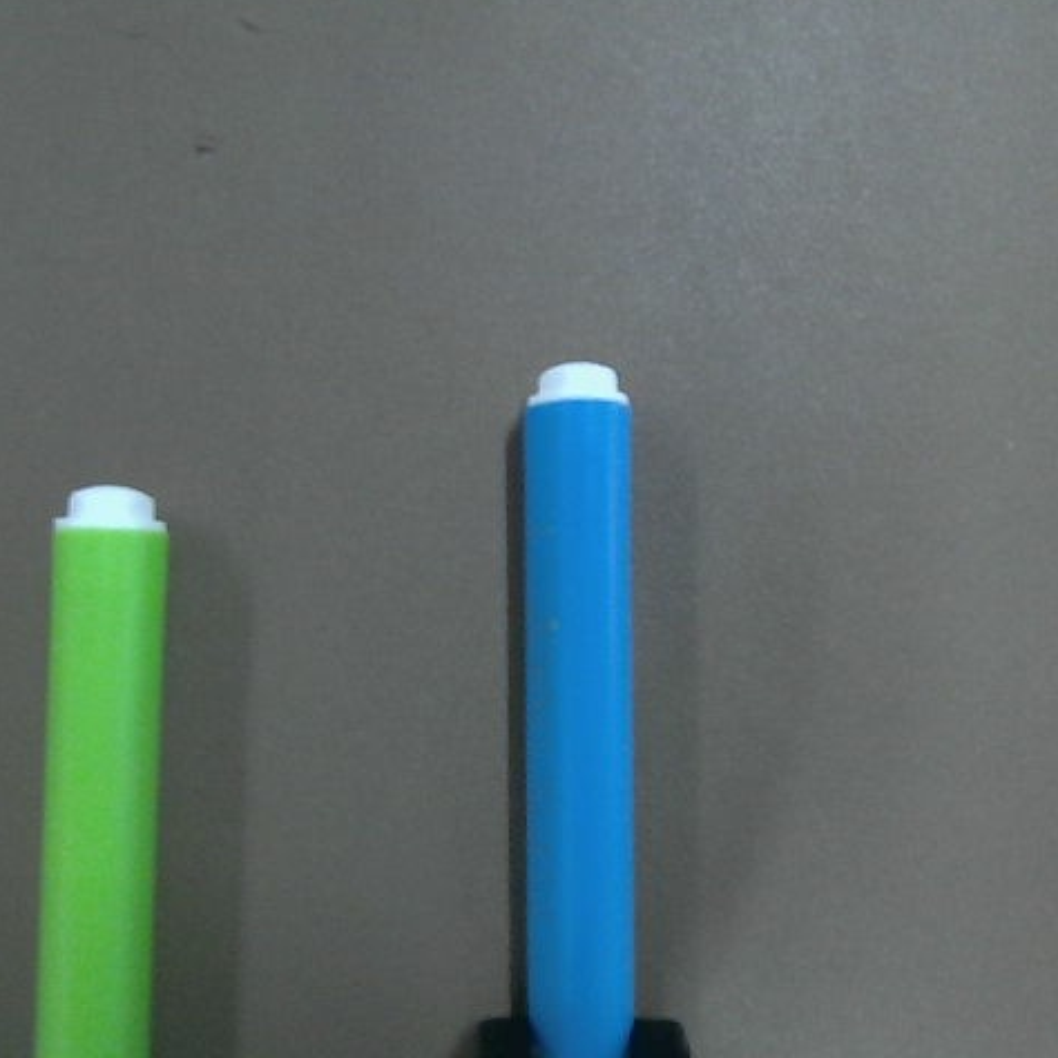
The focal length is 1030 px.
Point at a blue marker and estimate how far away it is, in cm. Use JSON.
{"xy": [576, 416], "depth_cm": 14.9}
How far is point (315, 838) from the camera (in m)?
0.16
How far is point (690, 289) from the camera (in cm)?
16.4
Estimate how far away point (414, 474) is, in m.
0.16
